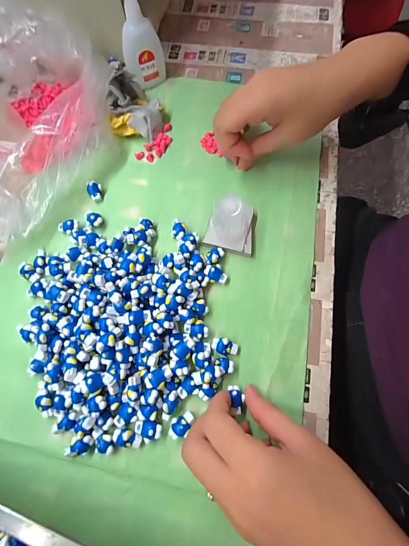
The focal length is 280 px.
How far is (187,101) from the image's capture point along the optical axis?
1.111 feet

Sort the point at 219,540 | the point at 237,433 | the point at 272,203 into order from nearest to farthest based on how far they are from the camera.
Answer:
the point at 237,433 < the point at 219,540 < the point at 272,203

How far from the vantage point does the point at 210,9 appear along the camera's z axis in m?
0.384

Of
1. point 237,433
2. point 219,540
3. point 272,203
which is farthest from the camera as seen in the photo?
point 272,203

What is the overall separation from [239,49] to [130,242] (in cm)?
29.8

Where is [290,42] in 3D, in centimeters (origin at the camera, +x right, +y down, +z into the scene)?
(11.0, -29.5, 35.6)

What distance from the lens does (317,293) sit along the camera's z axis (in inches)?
10.05

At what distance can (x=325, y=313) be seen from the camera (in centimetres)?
25.0

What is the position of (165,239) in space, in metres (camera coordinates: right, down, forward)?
(-0.039, -0.033, 0.279)

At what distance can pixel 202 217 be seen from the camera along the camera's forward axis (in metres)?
0.282

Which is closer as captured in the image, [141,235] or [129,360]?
[129,360]

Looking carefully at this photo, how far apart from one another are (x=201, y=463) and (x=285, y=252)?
182 millimetres

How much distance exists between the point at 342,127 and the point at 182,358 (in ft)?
0.916

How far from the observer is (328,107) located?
233mm

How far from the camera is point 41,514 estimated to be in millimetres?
208

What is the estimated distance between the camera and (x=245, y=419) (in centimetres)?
22.3

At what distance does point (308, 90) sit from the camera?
0.222 metres

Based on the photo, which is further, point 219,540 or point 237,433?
point 219,540

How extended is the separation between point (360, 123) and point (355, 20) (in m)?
0.656

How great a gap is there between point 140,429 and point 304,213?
0.245 m

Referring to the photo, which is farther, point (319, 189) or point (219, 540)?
point (319, 189)

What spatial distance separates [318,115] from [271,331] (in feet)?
0.621

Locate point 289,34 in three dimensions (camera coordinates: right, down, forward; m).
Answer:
(0.110, -0.308, 0.359)
